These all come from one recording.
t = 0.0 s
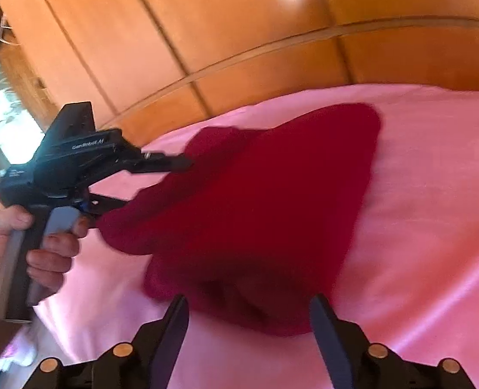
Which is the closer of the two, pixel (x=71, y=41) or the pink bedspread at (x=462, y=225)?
pink bedspread at (x=462, y=225)
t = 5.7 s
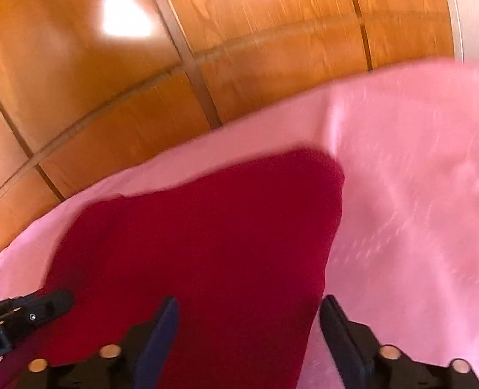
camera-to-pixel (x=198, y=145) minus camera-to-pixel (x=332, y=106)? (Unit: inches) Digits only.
3.0
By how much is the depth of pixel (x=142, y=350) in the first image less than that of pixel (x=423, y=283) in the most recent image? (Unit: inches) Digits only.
2.7
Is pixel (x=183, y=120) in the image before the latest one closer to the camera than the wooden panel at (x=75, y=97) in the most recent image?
No
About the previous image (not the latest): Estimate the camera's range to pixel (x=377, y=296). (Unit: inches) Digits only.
6.4
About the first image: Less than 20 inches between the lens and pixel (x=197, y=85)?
No
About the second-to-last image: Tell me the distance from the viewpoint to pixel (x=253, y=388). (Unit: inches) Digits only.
5.9
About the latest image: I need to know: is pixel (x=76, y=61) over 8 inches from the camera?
Yes
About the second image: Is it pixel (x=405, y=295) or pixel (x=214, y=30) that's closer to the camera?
pixel (x=405, y=295)
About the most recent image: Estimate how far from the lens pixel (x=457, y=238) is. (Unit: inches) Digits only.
6.1
